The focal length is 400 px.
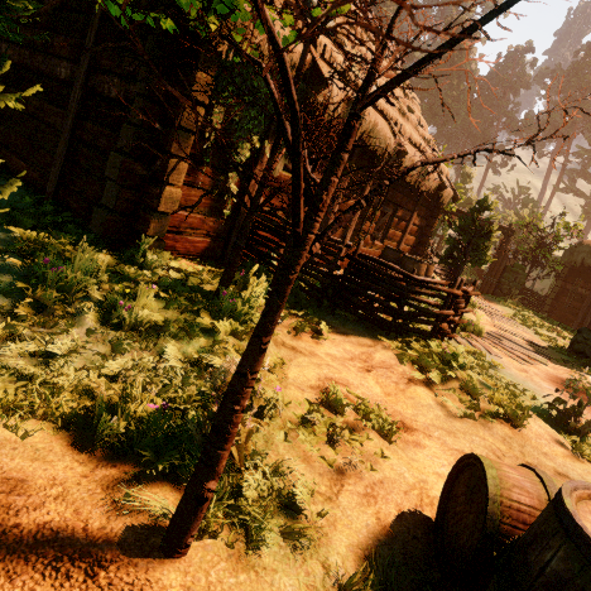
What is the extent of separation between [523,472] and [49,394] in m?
2.92

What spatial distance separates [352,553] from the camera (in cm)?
225

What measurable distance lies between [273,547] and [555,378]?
8.17 metres

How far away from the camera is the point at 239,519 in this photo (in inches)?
87.5

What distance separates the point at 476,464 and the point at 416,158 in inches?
386

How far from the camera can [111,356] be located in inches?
138

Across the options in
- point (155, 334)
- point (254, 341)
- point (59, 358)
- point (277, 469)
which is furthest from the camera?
point (155, 334)

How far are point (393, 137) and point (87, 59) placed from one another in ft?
20.9

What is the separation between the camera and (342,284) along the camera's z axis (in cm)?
597

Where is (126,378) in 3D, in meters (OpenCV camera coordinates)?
(-1.27, 0.61, 3.20)

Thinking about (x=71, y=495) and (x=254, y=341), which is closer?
(x=254, y=341)

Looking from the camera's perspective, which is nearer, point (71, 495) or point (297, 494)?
point (71, 495)

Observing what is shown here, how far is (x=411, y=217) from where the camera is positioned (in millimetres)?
13127

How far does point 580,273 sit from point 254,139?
67.9 feet

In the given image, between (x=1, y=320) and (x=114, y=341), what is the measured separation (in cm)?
84

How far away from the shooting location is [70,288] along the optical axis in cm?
372

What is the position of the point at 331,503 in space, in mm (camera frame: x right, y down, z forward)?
(228, 1254, 2574)

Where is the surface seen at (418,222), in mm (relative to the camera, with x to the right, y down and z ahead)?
(4416, -2628, 14042)

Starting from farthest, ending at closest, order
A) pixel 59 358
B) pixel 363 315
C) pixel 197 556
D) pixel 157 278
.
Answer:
pixel 363 315, pixel 157 278, pixel 59 358, pixel 197 556

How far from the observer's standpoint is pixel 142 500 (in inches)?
85.5

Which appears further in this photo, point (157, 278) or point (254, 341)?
point (157, 278)

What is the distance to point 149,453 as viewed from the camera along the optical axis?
2465 mm

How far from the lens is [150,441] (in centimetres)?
257
